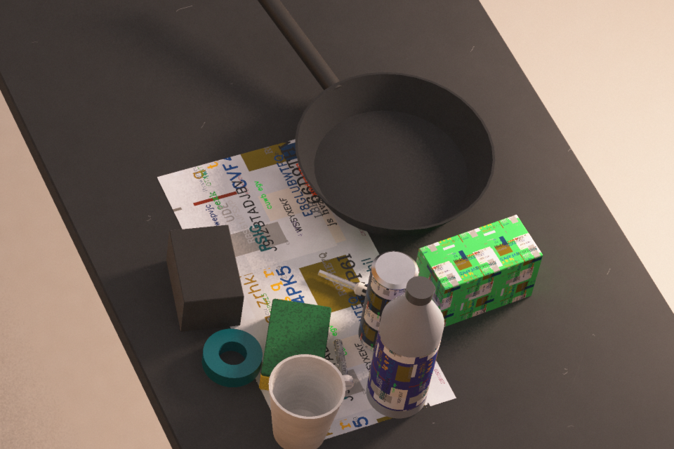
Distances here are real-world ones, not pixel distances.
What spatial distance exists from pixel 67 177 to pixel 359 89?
14.71 inches

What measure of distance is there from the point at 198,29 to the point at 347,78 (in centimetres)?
21.3

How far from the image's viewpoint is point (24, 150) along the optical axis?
3965mm

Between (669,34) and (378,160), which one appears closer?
(378,160)

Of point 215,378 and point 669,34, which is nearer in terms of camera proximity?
point 215,378

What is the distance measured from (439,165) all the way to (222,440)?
47.7 cm

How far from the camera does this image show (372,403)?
2.985 meters

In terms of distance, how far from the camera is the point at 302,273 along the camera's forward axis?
3.090 m

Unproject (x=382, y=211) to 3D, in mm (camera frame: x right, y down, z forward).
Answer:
(54, -15, 3153)

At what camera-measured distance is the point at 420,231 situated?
10.227 feet

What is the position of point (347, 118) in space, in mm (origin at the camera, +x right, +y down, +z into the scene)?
(12, -129, 3232)

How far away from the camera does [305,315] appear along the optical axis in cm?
301.3

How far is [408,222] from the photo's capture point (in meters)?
3.147

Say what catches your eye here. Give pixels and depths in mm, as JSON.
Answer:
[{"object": "cup", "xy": [304, 400], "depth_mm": 2961}, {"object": "pan", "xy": [387, 145], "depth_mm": 3214}]

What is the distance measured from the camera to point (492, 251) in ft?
9.965

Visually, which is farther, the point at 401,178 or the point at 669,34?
the point at 669,34

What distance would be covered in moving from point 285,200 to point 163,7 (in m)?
0.331

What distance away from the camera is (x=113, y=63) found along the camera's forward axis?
325.1 cm
